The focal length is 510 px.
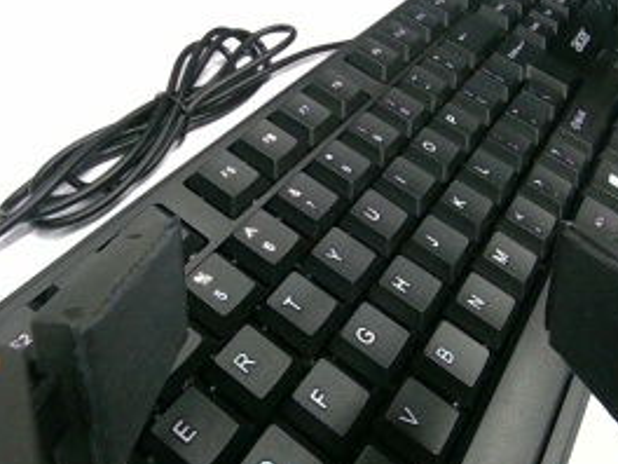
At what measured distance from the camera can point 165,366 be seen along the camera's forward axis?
0.092 m

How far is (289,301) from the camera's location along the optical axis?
12.8 centimetres

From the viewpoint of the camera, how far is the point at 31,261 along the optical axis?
147 mm

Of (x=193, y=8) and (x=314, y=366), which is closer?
(x=314, y=366)

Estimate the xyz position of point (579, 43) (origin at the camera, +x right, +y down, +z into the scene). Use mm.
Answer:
(129, -90, 235)

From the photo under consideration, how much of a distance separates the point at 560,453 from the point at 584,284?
0.061 metres

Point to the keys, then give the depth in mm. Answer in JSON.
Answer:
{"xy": [340, 254], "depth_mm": 139}

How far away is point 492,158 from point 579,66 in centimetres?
9.0

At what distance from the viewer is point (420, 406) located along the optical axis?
119 millimetres

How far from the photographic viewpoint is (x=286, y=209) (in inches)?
5.78

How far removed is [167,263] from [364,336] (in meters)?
0.057

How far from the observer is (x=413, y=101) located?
0.594ft

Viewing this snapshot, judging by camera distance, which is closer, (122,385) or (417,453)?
(122,385)

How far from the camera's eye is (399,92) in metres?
0.183

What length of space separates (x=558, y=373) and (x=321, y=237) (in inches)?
2.86

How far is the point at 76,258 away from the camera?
0.115 metres

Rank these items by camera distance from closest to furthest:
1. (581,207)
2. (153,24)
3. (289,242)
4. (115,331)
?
1. (115,331)
2. (289,242)
3. (581,207)
4. (153,24)

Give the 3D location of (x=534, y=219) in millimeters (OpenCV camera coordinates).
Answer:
(72, -4, 159)
